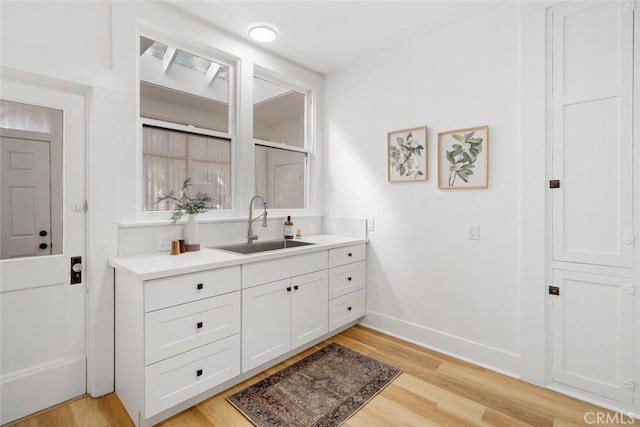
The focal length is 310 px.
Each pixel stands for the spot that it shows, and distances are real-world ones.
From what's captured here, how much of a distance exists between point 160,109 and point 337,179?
1.77m

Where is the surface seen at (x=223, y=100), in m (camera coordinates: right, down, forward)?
(-0.86, -1.00, 2.77)

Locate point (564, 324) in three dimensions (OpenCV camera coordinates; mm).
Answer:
(1590, 722, 2029)

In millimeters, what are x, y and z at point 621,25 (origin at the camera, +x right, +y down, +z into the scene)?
(1752, -1093, 1813)

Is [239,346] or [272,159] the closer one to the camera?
[239,346]

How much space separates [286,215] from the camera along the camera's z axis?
126 inches

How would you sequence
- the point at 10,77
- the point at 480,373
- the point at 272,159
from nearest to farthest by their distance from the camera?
the point at 10,77, the point at 480,373, the point at 272,159

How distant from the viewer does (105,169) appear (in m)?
2.01

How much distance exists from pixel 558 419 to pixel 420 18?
9.32 ft

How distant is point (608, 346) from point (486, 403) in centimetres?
80

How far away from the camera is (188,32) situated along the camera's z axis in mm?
2400

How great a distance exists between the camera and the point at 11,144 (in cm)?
178

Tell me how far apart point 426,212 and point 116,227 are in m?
2.34

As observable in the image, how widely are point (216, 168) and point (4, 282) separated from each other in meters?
1.51

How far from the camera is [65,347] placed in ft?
6.45

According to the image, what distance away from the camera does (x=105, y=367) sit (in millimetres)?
2006

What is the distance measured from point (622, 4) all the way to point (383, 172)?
6.00 ft

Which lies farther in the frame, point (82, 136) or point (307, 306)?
point (307, 306)

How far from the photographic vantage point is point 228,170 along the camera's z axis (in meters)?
2.78

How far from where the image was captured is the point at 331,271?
272 centimetres

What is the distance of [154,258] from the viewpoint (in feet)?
6.61

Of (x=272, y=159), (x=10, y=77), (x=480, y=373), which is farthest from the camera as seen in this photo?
(x=272, y=159)
